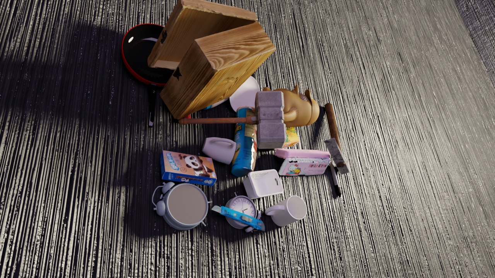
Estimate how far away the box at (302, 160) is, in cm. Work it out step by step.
Edge pixels: (274, 154), (330, 154)
Actual span parallel to the image plane ≈ 19.1 cm
Span in the image = 330 - 274 = 56 px
Focal length ≈ 350 px
Depth = focal length * actual span / span in the image = 350 * 19.1 / 56 = 119.4 cm
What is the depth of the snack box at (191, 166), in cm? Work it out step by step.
Edge pixels: (160, 165), (215, 173)
Actual span parallel to the image plane ≈ 15.8 cm
Span in the image = sqrt((215 - 160)^2 + (173 - 165)^2) = 56 px
Depth = focal length * actual span / span in the image = 350 * 15.8 / 56 = 98.8 cm
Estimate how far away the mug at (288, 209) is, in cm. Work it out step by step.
Edge pixels: (272, 220), (305, 203)
Actual span parallel to the image plane ≈ 11.3 cm
Span in the image = sqrt((305 - 272)^2 + (220 - 203)^2) = 37 px
Depth = focal length * actual span / span in the image = 350 * 11.3 / 37 = 106.9 cm
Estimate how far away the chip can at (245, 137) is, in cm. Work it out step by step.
Edge pixels: (249, 107), (242, 176)
Actual span parallel to the image plane ≈ 22.4 cm
Span in the image = sqrt((249 - 242)^2 + (176 - 107)^2) = 69 px
Depth = focal length * actual span / span in the image = 350 * 22.4 / 69 = 113.6 cm
